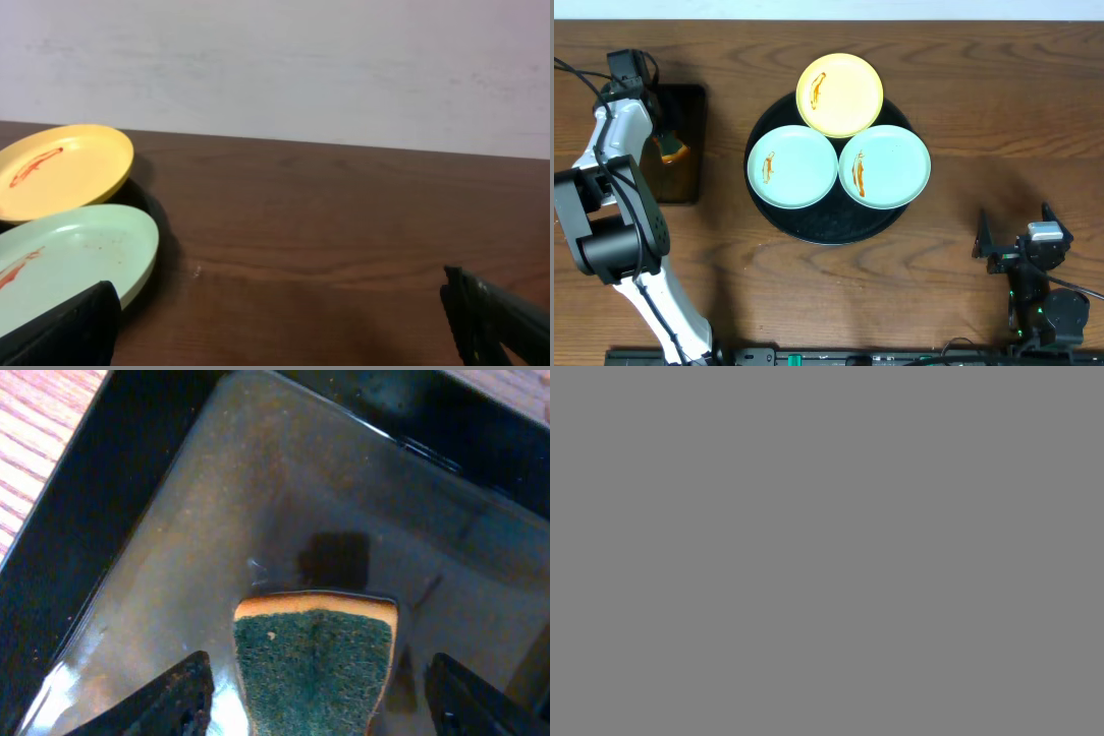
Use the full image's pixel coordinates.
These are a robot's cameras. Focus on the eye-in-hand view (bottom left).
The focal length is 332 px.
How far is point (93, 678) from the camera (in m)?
0.13
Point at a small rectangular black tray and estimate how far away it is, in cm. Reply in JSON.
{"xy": [103, 522], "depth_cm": 11.6}
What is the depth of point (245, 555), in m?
0.13
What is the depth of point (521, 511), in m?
0.13
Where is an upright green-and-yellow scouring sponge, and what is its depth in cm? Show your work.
Location: (315, 636)
Opposite edges: (237, 664), (392, 664)
Size in the image = 392 - 237 = 155 px
Real size ≈ 4.8 cm
Depth = focal length × real size / size in the image = 332 × 4.8 / 155 = 10.3 cm
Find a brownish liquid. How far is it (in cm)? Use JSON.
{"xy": [296, 502], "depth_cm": 13.1}
